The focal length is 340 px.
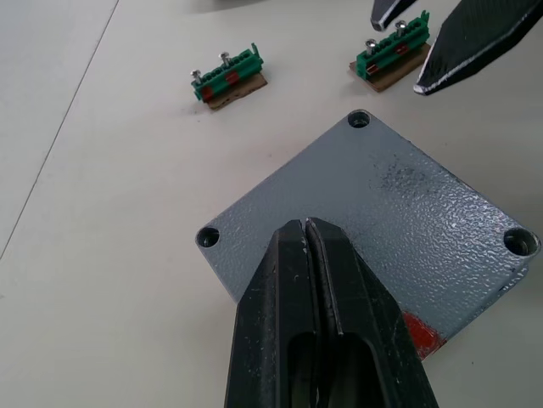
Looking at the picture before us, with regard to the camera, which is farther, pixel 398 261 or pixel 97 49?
pixel 97 49

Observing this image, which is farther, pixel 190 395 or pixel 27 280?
pixel 27 280

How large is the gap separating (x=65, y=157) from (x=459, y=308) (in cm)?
23.1

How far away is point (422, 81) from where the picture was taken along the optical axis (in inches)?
4.06

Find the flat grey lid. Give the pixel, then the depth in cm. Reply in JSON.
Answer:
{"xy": [400, 221], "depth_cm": 10.2}

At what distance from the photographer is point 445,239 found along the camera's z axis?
95mm

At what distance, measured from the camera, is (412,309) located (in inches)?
3.52

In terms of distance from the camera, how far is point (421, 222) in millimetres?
100

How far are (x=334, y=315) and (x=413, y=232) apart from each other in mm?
51

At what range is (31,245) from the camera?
18.8cm

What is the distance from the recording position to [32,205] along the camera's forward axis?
0.202 meters

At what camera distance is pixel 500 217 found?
0.307 ft

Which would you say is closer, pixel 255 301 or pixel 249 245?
pixel 255 301

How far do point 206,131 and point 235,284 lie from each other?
0.119 m

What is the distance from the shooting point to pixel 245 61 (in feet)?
0.647

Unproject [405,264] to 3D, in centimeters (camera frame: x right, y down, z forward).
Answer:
(3.8, 1.8, 9.6)

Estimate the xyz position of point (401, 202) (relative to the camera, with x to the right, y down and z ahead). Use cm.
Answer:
(4.1, 0.0, 10.4)

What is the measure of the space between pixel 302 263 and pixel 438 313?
44 millimetres
